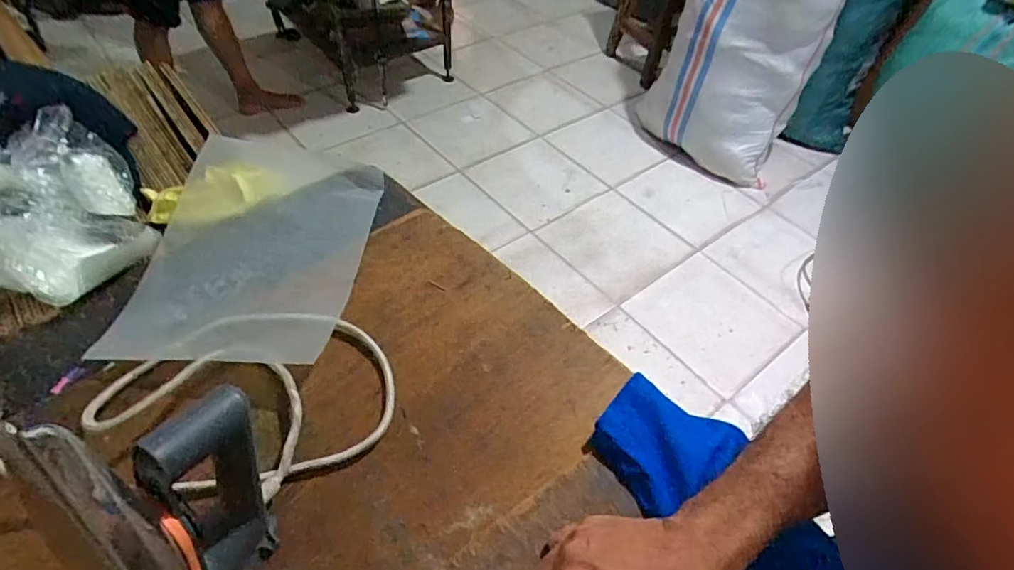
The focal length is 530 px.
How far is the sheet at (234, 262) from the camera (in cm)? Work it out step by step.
Endpoints: (84, 359), (380, 170)
Real size ≈ 37.1 cm
Size in the image = √((380 - 84)² + (359 - 170)²) = 351 px
Depth = focal length × real size / size in the image = 530 × 37.1 / 351 = 56.0 cm
